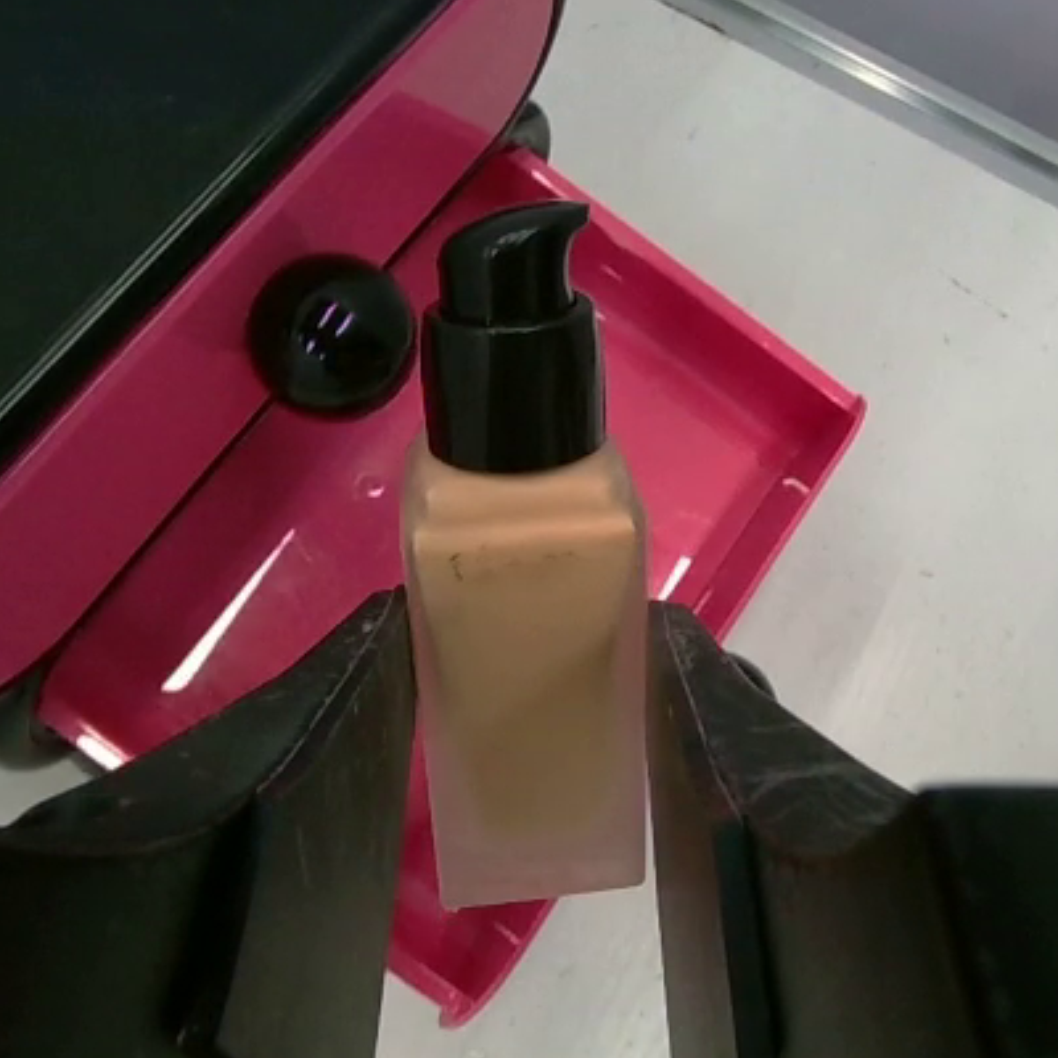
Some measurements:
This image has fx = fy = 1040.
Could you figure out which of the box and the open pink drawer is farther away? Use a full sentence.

Of the box and the open pink drawer, the one with the larger depth is the open pink drawer.

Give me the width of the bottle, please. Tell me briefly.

The bottle has a width of 1.2 inches.

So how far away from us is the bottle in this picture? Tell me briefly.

The bottle is at a depth of 5.0 inches.

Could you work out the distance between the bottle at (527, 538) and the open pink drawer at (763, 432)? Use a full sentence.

In the real scene, the bottle and the open pink drawer are separated by 6.9 inches, point to point.

